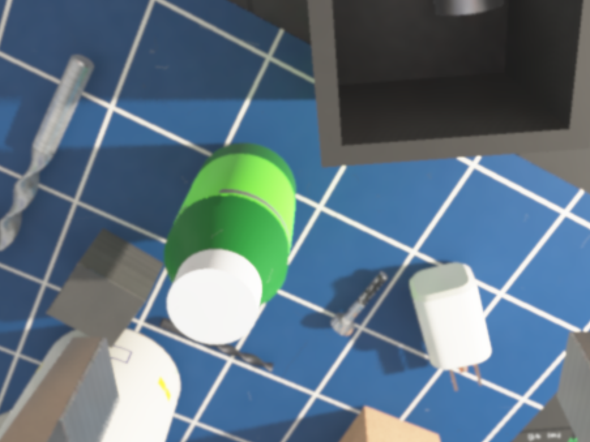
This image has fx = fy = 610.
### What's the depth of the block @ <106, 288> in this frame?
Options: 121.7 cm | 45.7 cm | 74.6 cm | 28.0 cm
28.0 cm

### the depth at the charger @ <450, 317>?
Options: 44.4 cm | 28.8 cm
28.8 cm

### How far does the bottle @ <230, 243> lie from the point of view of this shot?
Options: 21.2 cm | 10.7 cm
21.2 cm

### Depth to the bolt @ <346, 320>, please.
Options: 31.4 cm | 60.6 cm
31.4 cm

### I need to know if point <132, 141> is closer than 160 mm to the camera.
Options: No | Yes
No

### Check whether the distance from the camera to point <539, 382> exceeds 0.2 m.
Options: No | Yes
Yes

